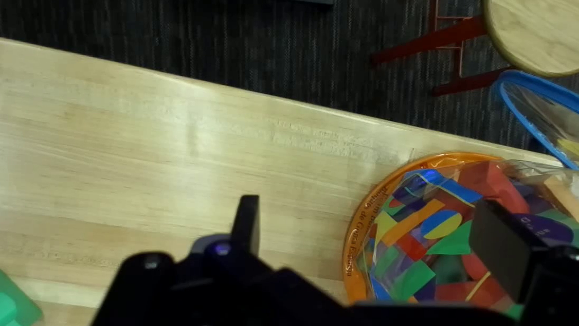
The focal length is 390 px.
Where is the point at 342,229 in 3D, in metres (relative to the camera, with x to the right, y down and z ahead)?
(0.066, 0.082, 0.476)

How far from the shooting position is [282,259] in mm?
476

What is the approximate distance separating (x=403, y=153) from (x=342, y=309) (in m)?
0.407

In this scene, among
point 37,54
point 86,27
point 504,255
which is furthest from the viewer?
point 86,27

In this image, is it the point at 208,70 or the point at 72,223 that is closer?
the point at 72,223

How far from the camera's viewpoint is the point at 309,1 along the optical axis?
3.900 feet

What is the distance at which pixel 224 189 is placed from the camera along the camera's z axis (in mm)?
458

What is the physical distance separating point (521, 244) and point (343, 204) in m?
0.349

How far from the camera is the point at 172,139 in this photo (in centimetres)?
44.4

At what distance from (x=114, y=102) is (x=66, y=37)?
3.113 ft

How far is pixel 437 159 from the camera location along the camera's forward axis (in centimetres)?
44.1

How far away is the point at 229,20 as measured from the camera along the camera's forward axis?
48.06 inches

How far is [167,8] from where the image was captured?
1.202 meters

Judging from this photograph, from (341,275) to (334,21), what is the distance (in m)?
0.970

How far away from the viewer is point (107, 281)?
1.517 ft

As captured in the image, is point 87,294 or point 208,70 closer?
point 87,294

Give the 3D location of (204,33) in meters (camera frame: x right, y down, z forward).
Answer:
(-0.265, -0.403, 1.219)

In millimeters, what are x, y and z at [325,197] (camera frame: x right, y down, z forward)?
(44, 42, 469)

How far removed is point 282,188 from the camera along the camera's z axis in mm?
464

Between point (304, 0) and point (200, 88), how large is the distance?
862 mm

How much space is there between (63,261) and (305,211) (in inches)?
11.35

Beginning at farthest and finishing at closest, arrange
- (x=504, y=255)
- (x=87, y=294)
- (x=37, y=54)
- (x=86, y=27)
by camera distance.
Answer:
(x=86, y=27) → (x=87, y=294) → (x=37, y=54) → (x=504, y=255)

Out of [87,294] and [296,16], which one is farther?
[296,16]
